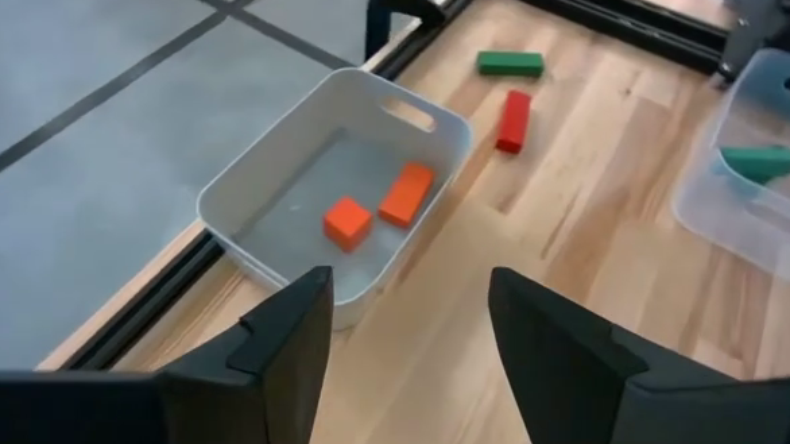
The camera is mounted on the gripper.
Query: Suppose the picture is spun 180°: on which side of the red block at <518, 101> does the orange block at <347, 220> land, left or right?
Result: right
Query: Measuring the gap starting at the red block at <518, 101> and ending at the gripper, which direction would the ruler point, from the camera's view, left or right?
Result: left
